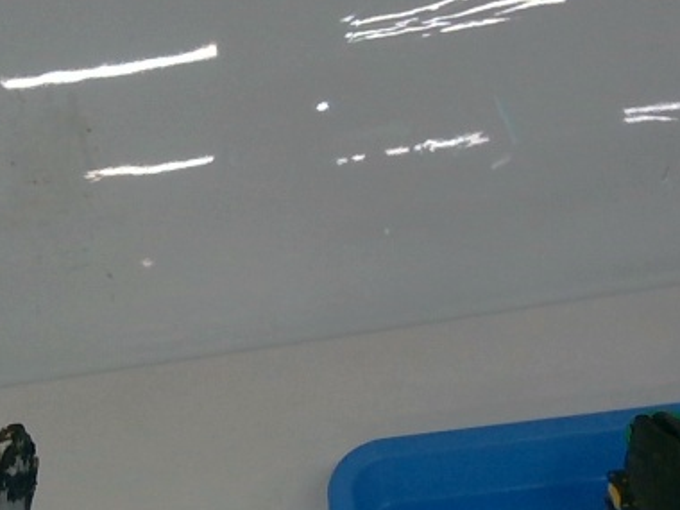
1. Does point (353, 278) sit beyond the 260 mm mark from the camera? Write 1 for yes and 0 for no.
1
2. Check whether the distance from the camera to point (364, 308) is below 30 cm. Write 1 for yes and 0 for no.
0
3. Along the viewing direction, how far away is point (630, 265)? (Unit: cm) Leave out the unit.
56.1
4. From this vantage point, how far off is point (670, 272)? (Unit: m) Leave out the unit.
0.564
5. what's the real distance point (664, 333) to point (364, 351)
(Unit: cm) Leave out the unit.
20.5
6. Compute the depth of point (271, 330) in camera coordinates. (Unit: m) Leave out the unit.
0.541
